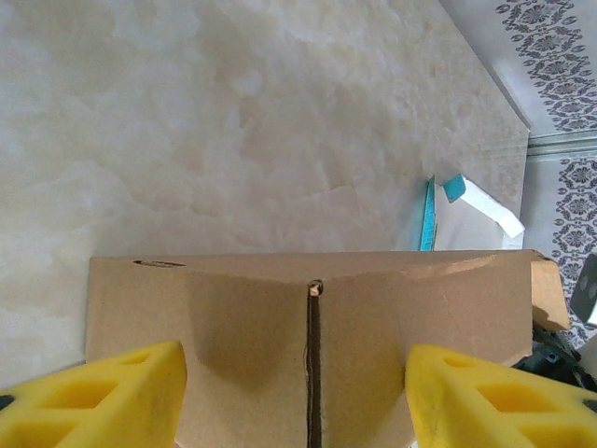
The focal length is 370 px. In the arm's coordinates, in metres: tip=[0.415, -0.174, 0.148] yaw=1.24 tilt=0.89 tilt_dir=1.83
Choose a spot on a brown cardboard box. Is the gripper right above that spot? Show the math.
Brown cardboard box: at (235, 308)
Going straight down, the gripper lands at: (295, 361)
Offset right in the image ≈ -0.011 m
Offset up in the image ≈ 0.013 m
Image right, in the arm's axes = (cos(yaw), sin(yaw)) = (cos(1.24), sin(1.24)) = (0.325, 0.946)
Image up, in the arm's axes = (-sin(yaw), cos(yaw)) = (-0.946, 0.325)
Move = offset right × image right + offset up × image up = -0.011 × (0.325, 0.946) + 0.013 × (-0.946, 0.325) = (-0.016, -0.006) m
New position = tip + move = (0.415, -0.174) + (-0.016, -0.006) = (0.399, -0.180) m
Length of the move = √((-0.016)² + (-0.006)²) = 0.017 m
Lined up (within 0.02 m)? 0.017 < 0.02, so yes
